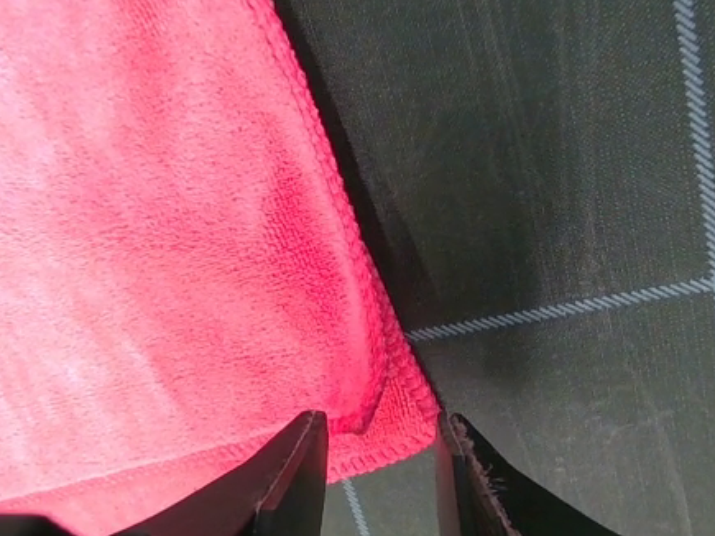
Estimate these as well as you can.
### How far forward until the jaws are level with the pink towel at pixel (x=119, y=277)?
About 4.7 centimeters, forward only.

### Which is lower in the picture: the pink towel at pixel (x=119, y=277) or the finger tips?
In the picture, the finger tips appear lower than the pink towel at pixel (x=119, y=277).

